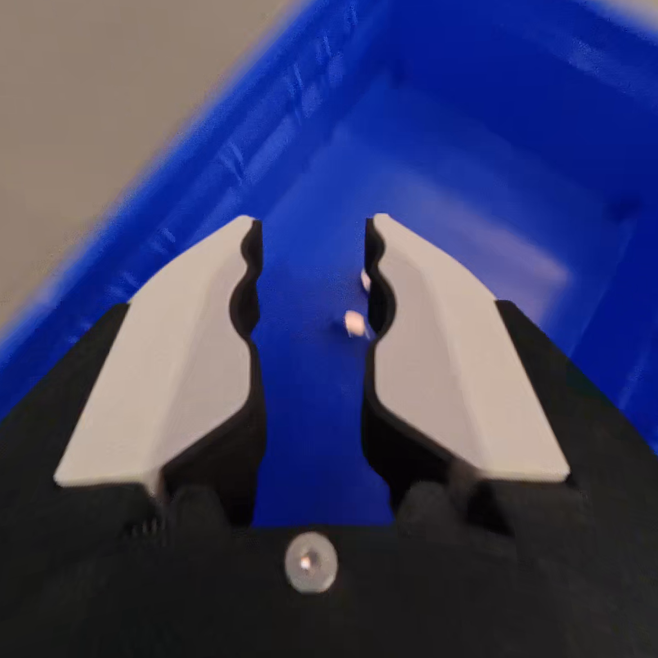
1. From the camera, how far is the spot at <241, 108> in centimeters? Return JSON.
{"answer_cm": 17.1}
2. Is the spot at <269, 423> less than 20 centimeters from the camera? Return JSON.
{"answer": false}
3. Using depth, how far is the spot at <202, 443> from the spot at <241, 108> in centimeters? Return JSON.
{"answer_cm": 14.8}
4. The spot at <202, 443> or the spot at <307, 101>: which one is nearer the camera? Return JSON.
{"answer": "spot at <202, 443>"}
